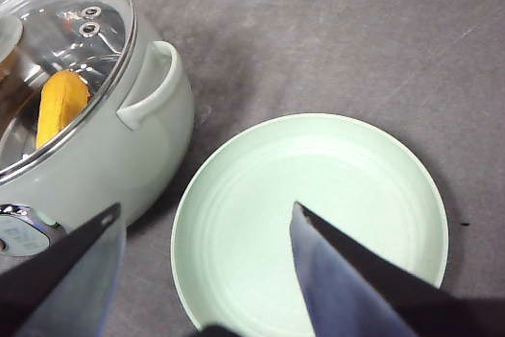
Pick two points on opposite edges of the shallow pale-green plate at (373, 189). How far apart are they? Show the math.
Physical span ≈ 19.8 cm
Opposite edges: (185, 308), (418, 159)
Apparent span = √((418 - 185)² + (308 - 159)²) = 277 px
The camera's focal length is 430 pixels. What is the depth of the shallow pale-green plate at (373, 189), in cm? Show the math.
Depth = focal length · physical span / apparent span = 430 · 19.8 / 277 = 30.7 cm
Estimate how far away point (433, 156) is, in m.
0.332
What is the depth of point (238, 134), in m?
0.381
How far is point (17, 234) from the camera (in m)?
0.331
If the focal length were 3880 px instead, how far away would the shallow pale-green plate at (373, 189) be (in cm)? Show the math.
Depth = focal length · physical span / apparent span = 3880 · 19.8 / 277 = 277.3 cm
